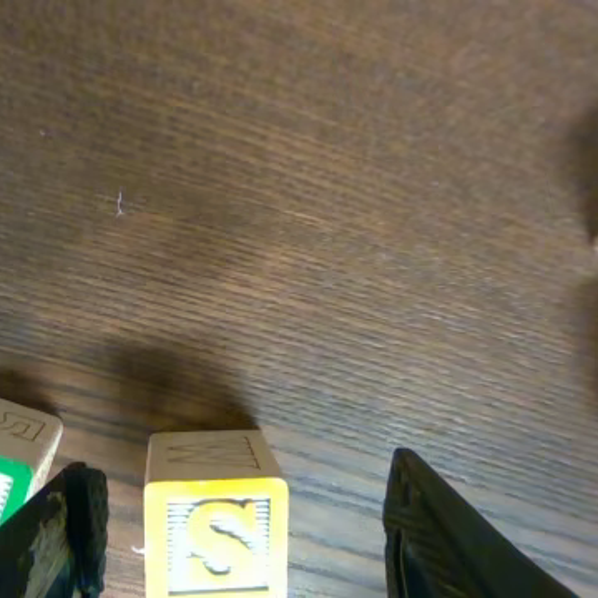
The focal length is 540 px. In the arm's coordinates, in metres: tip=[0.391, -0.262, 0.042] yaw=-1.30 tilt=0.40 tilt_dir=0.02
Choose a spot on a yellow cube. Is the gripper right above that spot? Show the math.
Yellow cube: pixel (216, 490)
Spot straight below the gripper: (204, 416)
Offset right in the picture ≈ 0.001 m
Offset up in the picture ≈ -0.008 m
Picture right, in the arm's axes = (cos(yaw), sin(yaw)) = (cos(-1.30), sin(-1.30)) = (0.267, -0.964)
Picture up, in the arm's axes = (-sin(yaw), cos(yaw)) = (0.964, 0.267)
Move = offset right × picture right + offset up × picture up = 0.001 × (0.267, -0.964) + (-0.008) × (0.964, 0.267) = (-0.007, -0.003) m
New position = tip + move = (0.391, -0.262) + (-0.007, -0.003) = (0.384, -0.265) m
Length of the move = √((-0.007)² + (-0.003)²) = 0.008 m
Lined up (within 0.02 m)? 0.008 < 0.02, so yes
